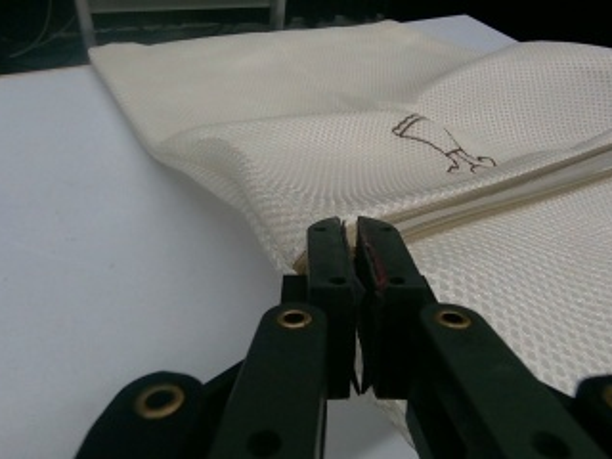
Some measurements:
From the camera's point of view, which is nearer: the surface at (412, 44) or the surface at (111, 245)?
The surface at (111, 245) is closer.
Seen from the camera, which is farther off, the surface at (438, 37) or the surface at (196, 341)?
That's the surface at (438, 37).
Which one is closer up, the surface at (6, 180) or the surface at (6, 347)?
The surface at (6, 347) is in front.
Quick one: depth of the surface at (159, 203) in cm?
27.0 cm, roughly.
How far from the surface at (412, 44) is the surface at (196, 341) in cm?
The distance is about 45.1 cm.
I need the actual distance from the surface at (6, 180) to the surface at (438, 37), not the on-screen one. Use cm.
Straight line: 50.9 cm.
